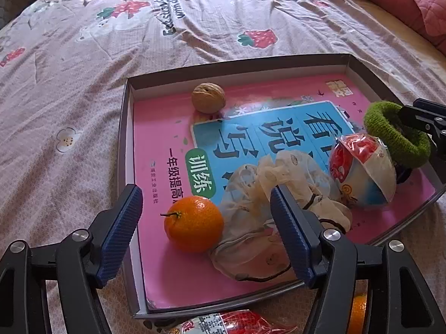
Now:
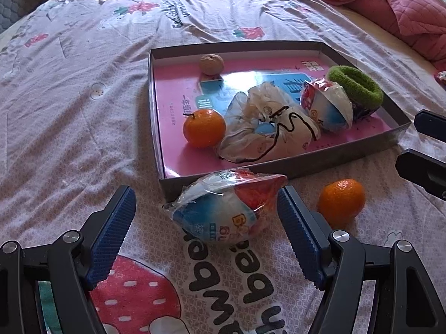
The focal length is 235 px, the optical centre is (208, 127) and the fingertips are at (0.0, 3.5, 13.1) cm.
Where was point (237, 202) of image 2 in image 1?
out of view
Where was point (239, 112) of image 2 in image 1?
[243, 201]
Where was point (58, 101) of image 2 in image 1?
[23, 152]
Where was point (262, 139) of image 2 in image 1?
[273, 248]
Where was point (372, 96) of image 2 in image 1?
[420, 153]
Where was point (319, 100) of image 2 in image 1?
[357, 174]
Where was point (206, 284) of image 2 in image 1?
out of view
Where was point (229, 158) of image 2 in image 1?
[227, 272]
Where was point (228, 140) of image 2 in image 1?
[225, 250]
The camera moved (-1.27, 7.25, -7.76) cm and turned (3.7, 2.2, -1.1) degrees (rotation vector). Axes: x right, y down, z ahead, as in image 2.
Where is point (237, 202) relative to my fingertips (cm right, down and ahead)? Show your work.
Same point in image 1: out of view, so can't triangulate
Depth by eye ≈ 13.5 cm
Right of the camera ≈ 1.7 cm
Down from the camera ≈ 4.5 cm
From the fingertips = (right, down, depth) − fingertips = (1.7, 4.5, 13.5) − (0.0, 3.5, 13.1) = (1.7, 1.0, 0.4) cm
Between the fingers? maybe
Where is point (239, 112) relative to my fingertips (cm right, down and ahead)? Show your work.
Same point in image 1: (243, 201)
Lens distortion: small
With the camera's turn undone = (243, 201) rotated by (-3.7, -2.2, 1.1) degrees = (233, 218)
Shift in y = 218 − 112 = 106 px
Pixels from centre = 218 − 127 = 91 px
Depth = (focal length × move down − pixels from centre × move ahead) ÷ shift = (235 × 7.25 − 91 × (-7.76)) ÷ 106 = (1703.75 − (-706.16)) ÷ 106 = 2409.91 ÷ 106 = 22.7 cm
Right of the camera = (x − centre x) × depth ÷ focal length = (239 − 208) × 22.7 ÷ 235 = 3.0 cm
Down from the camera = (y − centre y) × depth ÷ focal length = (112 − 127) × 22.7 ÷ 235 = -1.4 cm
From the fingertips = (right, down, depth) − fingertips = (3.0, -1.4, 22.7) − (0.0, 3.5, 13.1) = (3.0, -4.9, 9.6) cm
Between the fingers? no
